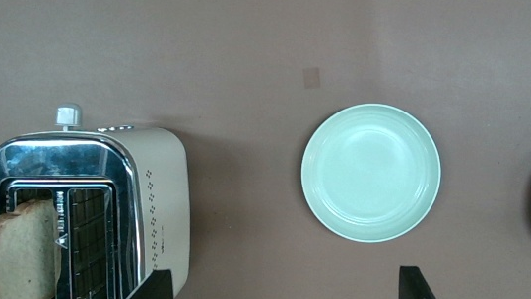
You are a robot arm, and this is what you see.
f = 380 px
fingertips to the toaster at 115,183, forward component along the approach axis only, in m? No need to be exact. About 0.21 m
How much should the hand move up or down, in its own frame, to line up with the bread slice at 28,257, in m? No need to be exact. Down: 0.08 m
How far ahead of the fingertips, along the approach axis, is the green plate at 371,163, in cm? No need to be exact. About 39 cm
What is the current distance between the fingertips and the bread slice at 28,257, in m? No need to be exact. About 0.34 m
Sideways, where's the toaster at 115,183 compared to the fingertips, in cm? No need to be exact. Left: 19 cm
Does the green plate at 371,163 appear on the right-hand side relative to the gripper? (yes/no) Yes
